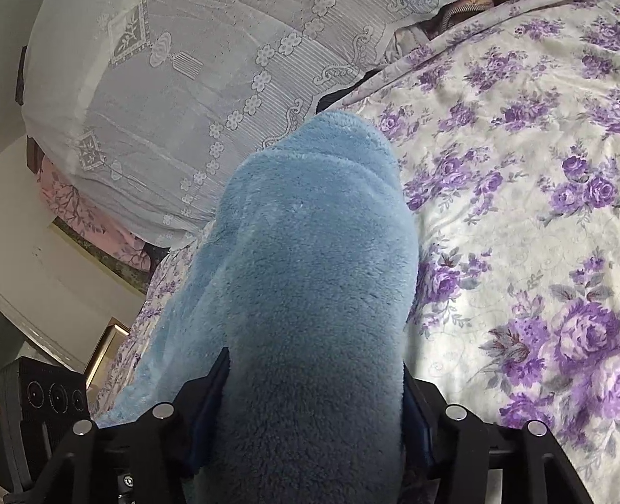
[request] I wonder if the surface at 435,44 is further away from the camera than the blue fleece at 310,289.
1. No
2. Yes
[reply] 2
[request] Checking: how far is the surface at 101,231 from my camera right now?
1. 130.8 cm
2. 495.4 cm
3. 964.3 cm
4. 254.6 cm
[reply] 1
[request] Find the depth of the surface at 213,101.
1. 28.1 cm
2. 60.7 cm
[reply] 2
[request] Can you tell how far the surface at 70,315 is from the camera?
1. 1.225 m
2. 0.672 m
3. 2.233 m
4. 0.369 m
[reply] 1
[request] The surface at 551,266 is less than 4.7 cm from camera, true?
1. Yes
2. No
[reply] 2
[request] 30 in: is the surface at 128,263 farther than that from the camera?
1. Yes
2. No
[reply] 1
